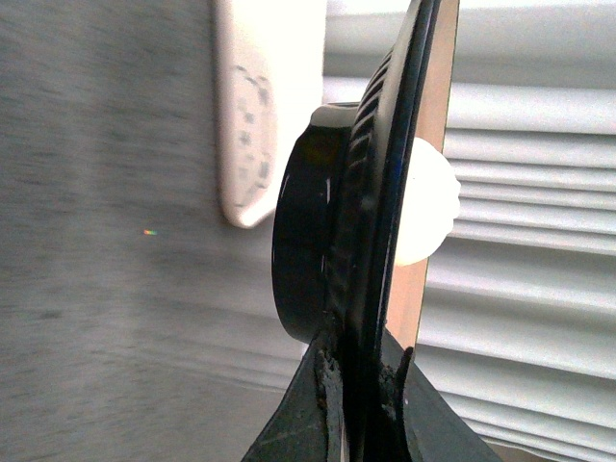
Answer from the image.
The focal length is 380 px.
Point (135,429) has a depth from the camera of 22.9 cm.
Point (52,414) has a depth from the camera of 16.7 cm.
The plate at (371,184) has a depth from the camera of 7.8 cm.
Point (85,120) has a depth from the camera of 16.7 cm.
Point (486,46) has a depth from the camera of 45.7 cm.
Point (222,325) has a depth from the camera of 34.9 cm.
